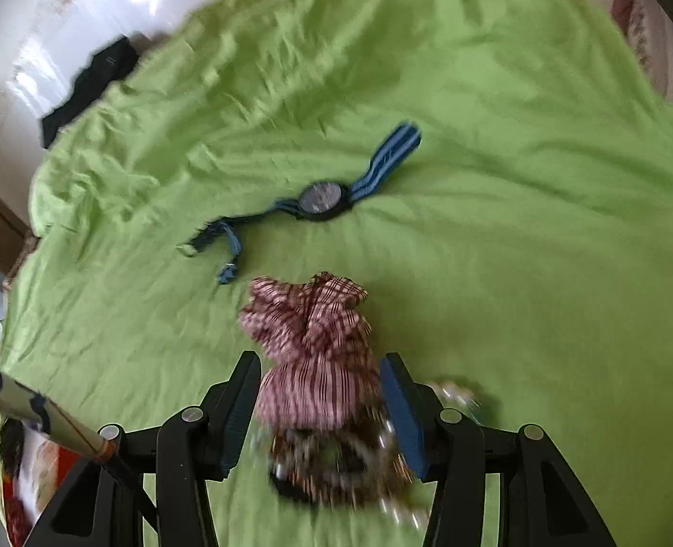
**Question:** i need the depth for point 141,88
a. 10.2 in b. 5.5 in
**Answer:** a

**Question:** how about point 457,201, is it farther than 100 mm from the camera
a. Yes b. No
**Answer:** a

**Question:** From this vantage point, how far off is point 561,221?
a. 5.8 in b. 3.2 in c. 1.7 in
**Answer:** a

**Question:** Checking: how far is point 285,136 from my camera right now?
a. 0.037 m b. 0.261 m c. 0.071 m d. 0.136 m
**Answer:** b

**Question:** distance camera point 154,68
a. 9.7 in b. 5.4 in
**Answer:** a

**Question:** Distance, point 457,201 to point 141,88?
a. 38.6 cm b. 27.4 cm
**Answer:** a

